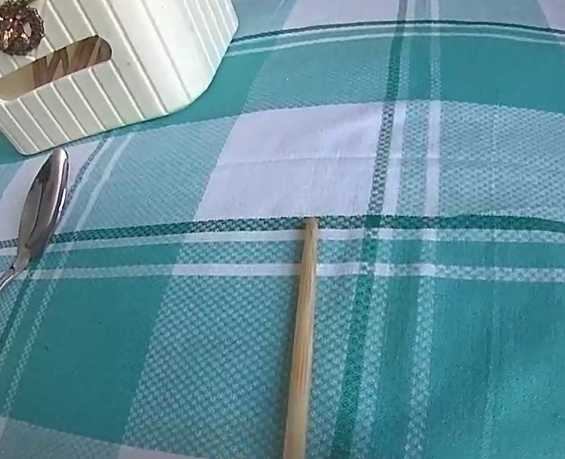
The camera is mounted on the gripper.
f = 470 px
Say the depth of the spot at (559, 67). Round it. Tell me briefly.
Around 22 cm.
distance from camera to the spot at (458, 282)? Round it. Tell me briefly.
I'd say 15 cm.
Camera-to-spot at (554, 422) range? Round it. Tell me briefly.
11 cm, roughly.
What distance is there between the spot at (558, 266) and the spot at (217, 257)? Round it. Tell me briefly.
approx 13 cm
